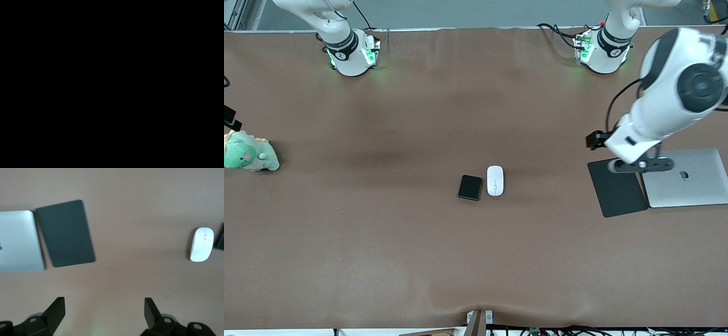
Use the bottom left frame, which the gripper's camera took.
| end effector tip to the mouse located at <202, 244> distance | 391 mm |
